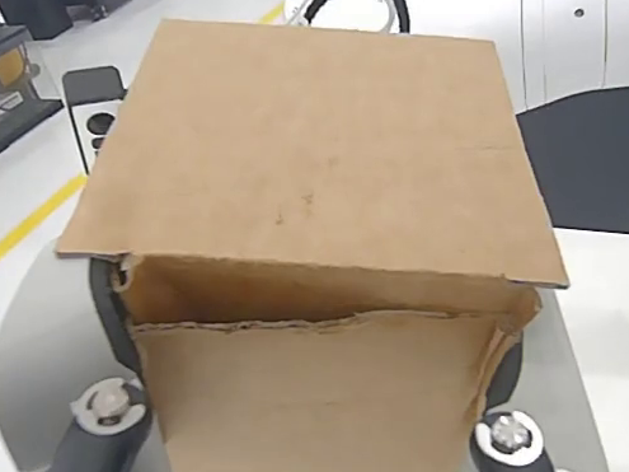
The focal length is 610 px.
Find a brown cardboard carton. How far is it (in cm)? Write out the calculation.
Location: (323, 215)
Edges: (60, 242), (561, 267)
Span in the image = sqrt((561 - 60)^2 + (267 - 242)^2) = 502 px
Actual span: about 8.3 cm
Depth = focal length * actual span / span in the image = 610 * 8.3 / 502 = 10.1 cm
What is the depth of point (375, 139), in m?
0.119
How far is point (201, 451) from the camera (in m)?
0.132
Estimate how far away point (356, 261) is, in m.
0.099
